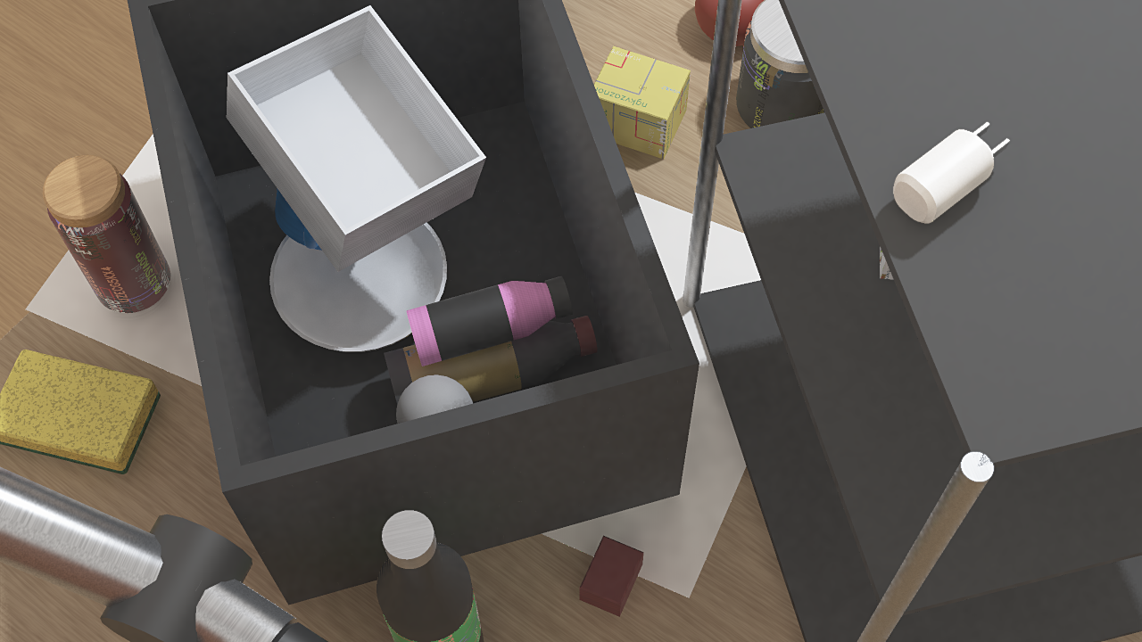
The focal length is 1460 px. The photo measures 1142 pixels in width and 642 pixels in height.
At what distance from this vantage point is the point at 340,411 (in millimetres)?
1131

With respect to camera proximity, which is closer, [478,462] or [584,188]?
[478,462]

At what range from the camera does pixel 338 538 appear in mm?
979

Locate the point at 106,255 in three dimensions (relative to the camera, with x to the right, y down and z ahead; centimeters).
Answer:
(-34.9, -4.9, 109.4)

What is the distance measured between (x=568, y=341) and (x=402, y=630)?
286 millimetres

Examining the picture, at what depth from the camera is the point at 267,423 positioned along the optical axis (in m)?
1.115

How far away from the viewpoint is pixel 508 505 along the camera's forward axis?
3.336ft

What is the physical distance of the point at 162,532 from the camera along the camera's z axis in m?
0.872

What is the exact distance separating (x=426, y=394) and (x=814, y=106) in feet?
1.369

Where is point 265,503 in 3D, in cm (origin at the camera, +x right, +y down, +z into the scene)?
(-18.9, 11.3, 89.8)

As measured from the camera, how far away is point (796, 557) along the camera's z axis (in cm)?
106.6

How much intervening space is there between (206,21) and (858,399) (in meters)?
0.554

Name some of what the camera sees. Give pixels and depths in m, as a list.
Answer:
- bowl (358,291): 1.177 m
- block (611,576): 1.038 m

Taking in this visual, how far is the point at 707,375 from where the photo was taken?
114.6cm

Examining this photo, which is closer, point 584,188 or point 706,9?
point 584,188

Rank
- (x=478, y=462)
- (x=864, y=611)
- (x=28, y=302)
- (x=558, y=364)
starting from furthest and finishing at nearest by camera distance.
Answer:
1. (x=28, y=302)
2. (x=558, y=364)
3. (x=864, y=611)
4. (x=478, y=462)

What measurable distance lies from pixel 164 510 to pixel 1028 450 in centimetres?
69.0

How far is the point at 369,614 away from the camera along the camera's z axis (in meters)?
1.056
